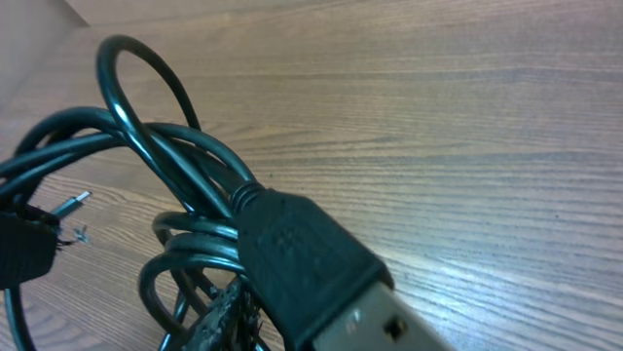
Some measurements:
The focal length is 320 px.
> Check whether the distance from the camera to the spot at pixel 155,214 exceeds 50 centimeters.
no
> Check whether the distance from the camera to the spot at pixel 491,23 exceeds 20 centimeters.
yes
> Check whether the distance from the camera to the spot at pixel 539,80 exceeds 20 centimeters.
yes
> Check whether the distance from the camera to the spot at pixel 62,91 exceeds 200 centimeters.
no
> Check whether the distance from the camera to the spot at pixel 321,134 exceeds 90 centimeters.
no
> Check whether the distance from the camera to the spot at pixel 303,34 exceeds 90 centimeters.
no
